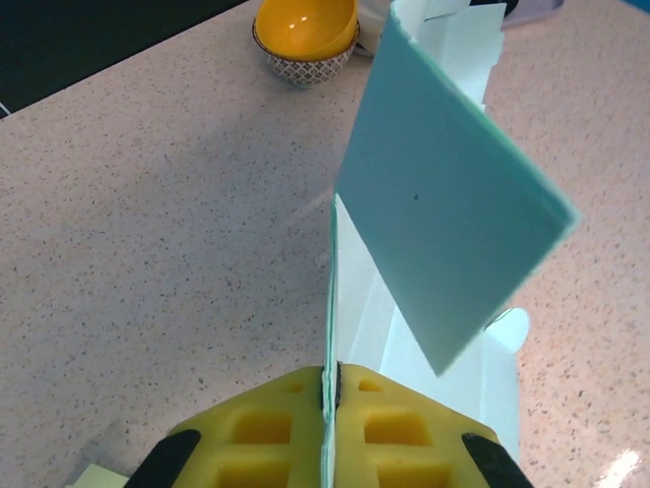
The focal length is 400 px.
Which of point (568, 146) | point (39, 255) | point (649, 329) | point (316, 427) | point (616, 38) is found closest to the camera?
point (316, 427)

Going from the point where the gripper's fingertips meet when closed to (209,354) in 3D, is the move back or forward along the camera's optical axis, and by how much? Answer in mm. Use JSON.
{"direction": "forward", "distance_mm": 236}

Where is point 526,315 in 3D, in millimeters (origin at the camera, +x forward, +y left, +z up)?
(333, -171, -61)

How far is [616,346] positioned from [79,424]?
0.438 m

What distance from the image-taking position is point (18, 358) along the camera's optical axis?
33.1cm

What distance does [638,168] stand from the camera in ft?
1.336

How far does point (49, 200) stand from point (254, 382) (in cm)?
28.9

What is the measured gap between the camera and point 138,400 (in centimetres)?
31.3

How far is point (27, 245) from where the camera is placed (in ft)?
1.248

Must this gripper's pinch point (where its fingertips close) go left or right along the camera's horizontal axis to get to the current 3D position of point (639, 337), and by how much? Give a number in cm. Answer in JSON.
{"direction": "right", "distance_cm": 26.2}

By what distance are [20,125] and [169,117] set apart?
17.3cm

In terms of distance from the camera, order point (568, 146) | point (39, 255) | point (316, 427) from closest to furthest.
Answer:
point (316, 427) → point (39, 255) → point (568, 146)

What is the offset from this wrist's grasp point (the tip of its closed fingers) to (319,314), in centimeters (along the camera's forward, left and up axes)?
(25.0, 0.6, -2.7)

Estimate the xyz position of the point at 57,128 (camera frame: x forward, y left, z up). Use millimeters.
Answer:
(450, 308, 132)

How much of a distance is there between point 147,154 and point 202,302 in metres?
0.190

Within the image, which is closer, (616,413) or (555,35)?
(616,413)

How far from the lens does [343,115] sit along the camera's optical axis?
450 mm

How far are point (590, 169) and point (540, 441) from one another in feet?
0.912

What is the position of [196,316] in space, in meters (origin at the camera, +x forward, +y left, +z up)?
(0.344, 0.112, -0.064)

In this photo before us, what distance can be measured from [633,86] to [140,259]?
580mm

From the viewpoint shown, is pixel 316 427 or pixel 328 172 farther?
pixel 328 172

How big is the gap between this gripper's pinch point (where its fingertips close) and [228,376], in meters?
0.252

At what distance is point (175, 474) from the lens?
5.1cm

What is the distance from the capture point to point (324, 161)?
420 millimetres

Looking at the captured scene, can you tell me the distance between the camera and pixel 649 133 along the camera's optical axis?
0.428m

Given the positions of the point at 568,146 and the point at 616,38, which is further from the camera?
the point at 616,38

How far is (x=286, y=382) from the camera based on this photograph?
0.080 meters
